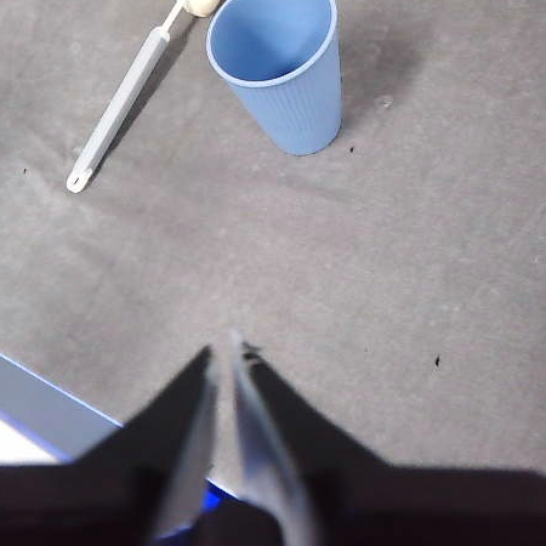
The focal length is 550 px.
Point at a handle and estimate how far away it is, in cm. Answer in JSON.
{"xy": [154, 45], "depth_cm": 48.0}
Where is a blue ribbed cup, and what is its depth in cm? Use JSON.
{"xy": [273, 47], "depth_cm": 38.7}
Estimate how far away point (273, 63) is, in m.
0.399
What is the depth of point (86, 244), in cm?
45.9
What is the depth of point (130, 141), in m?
0.481
